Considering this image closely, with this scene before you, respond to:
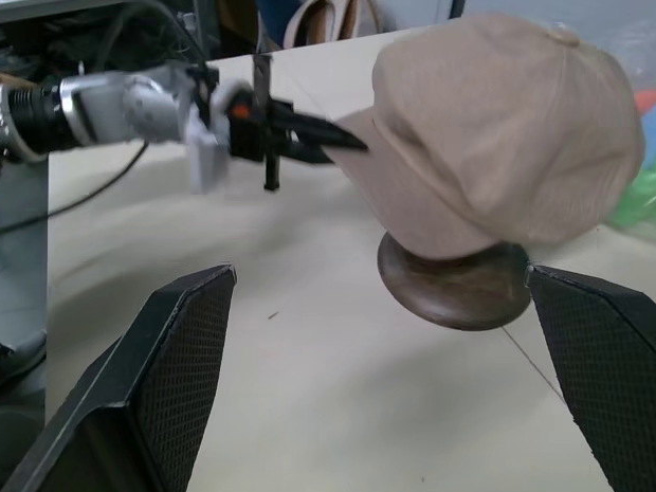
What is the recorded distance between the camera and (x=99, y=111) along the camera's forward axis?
326 millimetres

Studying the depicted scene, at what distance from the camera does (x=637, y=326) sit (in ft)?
0.23

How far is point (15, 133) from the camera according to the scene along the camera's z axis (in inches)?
12.44

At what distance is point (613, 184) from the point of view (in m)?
0.29

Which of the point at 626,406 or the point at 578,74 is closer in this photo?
the point at 626,406

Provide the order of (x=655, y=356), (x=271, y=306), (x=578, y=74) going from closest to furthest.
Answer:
1. (x=655, y=356)
2. (x=578, y=74)
3. (x=271, y=306)

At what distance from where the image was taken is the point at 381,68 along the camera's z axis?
309 mm

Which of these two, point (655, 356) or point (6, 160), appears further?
point (6, 160)

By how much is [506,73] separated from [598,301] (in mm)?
231

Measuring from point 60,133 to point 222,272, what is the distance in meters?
0.31

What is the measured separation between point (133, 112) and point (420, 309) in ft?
0.97

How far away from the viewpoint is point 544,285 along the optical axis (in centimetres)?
9.8

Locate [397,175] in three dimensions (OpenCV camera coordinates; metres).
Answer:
(0.055, -0.056, 0.331)

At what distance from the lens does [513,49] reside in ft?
0.88

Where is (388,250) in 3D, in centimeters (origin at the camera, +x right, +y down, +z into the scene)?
(6.1, 0.4, 42.4)

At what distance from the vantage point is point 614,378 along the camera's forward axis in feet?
0.24

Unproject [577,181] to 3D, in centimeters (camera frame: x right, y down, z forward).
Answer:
(16.7, -4.3, 28.1)

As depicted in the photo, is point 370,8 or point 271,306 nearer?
point 271,306

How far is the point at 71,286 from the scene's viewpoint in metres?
0.40

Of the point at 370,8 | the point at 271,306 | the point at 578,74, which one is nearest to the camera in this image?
the point at 578,74

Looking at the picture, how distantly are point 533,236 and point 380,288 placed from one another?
0.520ft

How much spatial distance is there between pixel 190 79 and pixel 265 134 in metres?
0.07

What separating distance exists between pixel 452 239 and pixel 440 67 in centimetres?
12.3
